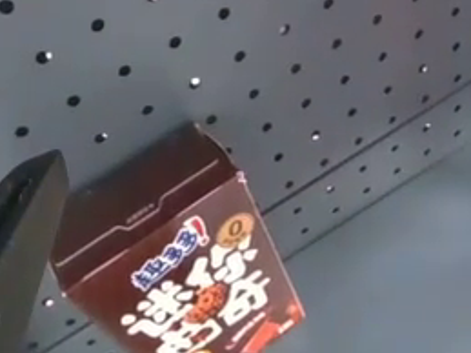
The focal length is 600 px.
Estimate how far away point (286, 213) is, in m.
0.37
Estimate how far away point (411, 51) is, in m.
0.33
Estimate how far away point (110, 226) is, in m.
0.26
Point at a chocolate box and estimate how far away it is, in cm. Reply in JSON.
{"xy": [168, 266], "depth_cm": 27.3}
